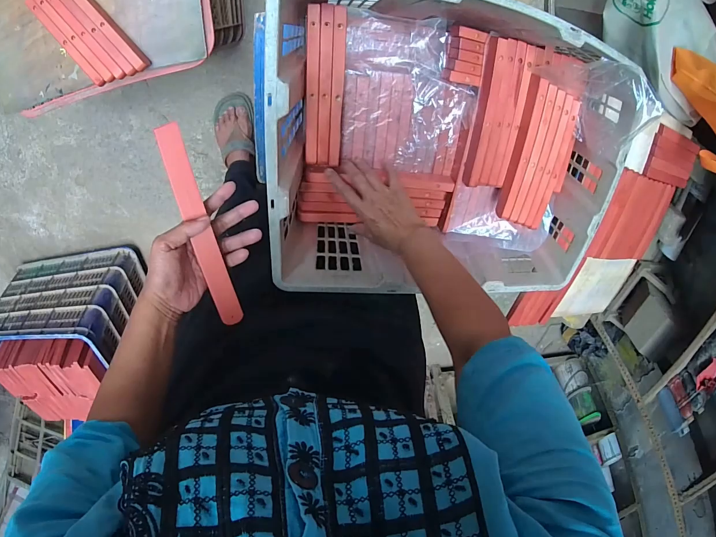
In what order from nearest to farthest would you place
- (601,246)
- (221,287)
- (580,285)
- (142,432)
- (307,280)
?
(142,432) → (221,287) → (307,280) → (601,246) → (580,285)

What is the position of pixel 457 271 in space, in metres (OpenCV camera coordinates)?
(0.116, 0.003, 0.403)

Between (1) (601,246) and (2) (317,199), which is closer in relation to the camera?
(2) (317,199)

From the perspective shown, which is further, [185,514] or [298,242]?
[298,242]

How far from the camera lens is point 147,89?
672 mm

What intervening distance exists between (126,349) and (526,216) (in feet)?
1.87

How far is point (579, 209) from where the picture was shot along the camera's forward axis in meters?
0.50

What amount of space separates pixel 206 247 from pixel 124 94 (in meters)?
0.67

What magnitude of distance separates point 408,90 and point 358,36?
0.332ft

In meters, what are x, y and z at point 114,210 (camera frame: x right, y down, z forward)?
(-0.708, -0.179, 0.854)

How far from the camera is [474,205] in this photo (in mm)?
554

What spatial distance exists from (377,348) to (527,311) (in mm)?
494

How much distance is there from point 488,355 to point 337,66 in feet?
1.21

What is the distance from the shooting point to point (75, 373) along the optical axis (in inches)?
24.61

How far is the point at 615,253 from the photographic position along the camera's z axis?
0.70m

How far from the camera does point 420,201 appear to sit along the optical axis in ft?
1.77

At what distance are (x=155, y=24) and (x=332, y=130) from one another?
0.31 m

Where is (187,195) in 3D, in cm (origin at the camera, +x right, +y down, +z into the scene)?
(-16.7, -7.4, 31.8)

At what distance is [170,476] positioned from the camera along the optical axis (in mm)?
145

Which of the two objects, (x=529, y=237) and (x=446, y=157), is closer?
(x=446, y=157)

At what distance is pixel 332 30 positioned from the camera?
36.2cm

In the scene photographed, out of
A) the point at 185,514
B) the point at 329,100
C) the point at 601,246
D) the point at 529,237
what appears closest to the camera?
the point at 185,514

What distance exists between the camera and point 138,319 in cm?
29.5
